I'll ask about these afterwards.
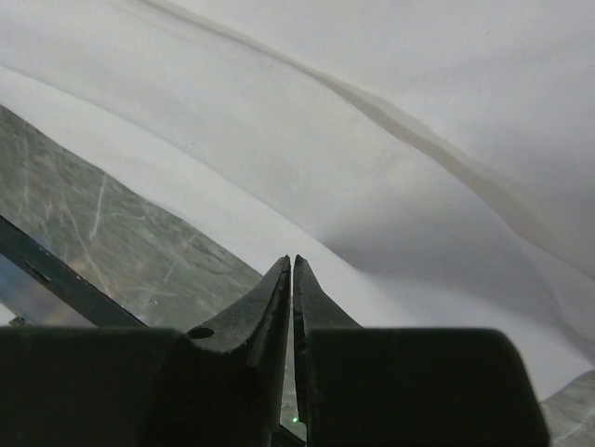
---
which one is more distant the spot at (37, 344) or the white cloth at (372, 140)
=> the white cloth at (372, 140)
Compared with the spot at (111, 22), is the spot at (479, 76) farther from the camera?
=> no
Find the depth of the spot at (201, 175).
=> 197 mm
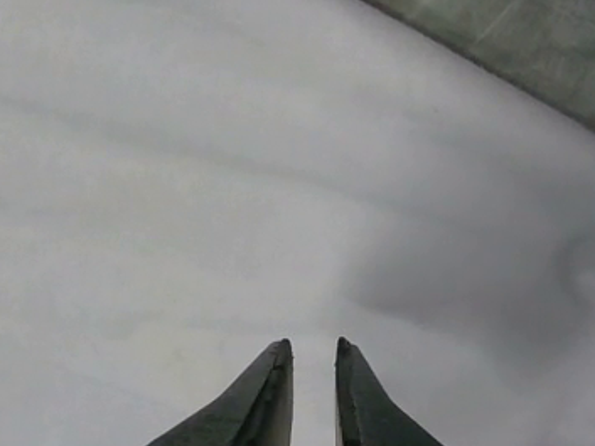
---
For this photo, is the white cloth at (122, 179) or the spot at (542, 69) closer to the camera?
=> the spot at (542, 69)
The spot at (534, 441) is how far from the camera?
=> 196 mm
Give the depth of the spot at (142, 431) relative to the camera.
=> 215 mm
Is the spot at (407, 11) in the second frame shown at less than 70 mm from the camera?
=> no
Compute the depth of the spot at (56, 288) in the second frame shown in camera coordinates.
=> 188 mm
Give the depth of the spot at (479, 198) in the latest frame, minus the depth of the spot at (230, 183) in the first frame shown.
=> -31 mm
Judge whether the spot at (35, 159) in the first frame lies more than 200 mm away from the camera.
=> yes
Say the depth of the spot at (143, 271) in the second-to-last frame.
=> 316 mm
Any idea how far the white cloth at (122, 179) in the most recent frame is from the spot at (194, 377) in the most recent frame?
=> 67 mm
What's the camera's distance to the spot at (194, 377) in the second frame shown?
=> 199 mm
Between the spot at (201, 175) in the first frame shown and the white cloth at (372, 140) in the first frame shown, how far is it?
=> 102 mm
